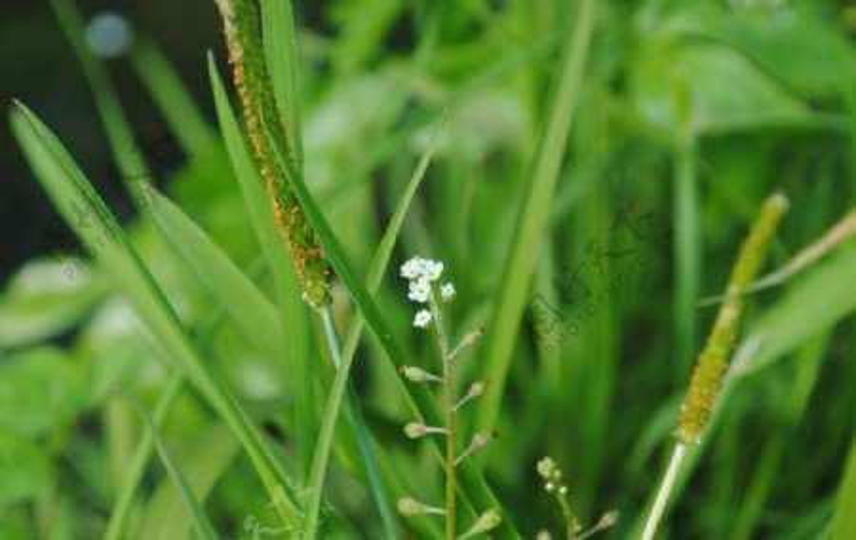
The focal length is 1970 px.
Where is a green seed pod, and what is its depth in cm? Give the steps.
Position in the image: (727, 324)
Edges: (683, 442), (777, 194)
Apparent span = sqrt((777 - 683)**2 + (442 - 194)**2) = 265 px
Actual span ~ 3.3 cm
Distance = focal length * actual span / apparent span = 1970 * 3.3 / 265 = 24.5 cm
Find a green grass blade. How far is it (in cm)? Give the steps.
Position in the image: (141, 289)
Edges: (12, 111), (297, 521)
Apparent span = sqrt((297 - 12)**2 + (521 - 111)**2) = 499 px
Actual span ~ 6.7 cm
Distance = focal length * actual span / apparent span = 1970 * 6.7 / 499 = 26.5 cm
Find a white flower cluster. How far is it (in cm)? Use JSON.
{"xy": [425, 286], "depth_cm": 24.2}
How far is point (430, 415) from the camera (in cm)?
25.9
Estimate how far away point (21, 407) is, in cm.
34.8
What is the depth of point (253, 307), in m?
0.269
